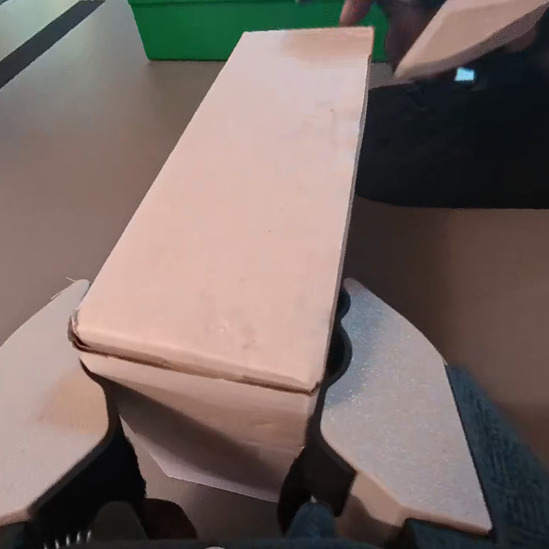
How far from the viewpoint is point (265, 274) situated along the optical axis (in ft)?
0.268

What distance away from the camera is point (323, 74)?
13.9 centimetres

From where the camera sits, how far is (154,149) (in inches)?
12.22

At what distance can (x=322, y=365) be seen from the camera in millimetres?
70

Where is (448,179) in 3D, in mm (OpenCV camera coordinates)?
(99, -54, 253)

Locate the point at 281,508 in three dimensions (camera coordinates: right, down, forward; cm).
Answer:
(0.1, 8.8, 13.8)

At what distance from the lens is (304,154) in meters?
0.109

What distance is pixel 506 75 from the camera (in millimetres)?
313

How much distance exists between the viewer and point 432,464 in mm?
69

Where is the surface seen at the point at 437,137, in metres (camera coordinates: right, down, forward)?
(0.099, -0.085, 0.274)

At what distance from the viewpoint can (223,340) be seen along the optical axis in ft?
0.232

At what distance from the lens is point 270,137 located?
0.375ft
